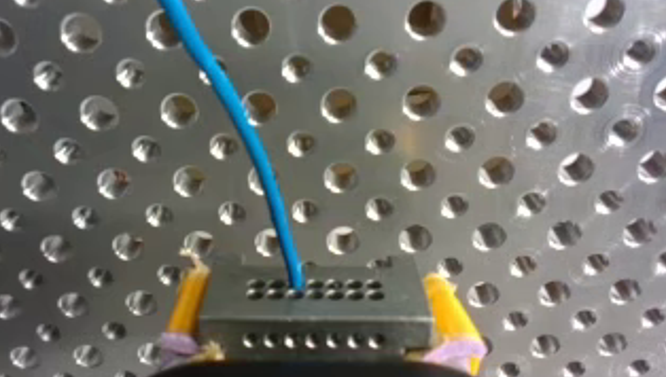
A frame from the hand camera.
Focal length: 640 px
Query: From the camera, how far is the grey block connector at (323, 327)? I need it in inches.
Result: 4.5 in
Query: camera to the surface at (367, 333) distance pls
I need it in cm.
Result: 11.5 cm
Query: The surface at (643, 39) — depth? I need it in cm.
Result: 15.2 cm
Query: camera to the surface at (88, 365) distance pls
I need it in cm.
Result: 19.9 cm
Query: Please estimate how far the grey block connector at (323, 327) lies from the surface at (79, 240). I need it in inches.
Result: 3.7 in
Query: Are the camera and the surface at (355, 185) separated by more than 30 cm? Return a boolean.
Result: false
